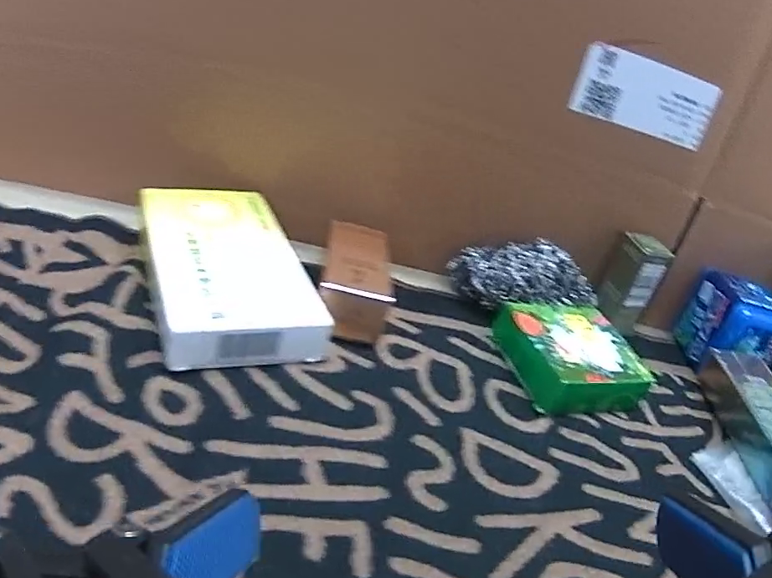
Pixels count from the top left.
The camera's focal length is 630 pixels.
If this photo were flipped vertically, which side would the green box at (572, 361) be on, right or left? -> right
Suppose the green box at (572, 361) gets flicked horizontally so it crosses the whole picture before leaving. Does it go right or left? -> left
